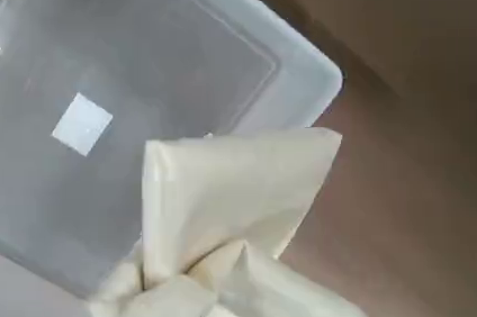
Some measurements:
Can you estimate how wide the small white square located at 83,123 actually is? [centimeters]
3.5

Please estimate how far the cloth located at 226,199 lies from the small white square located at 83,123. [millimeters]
238

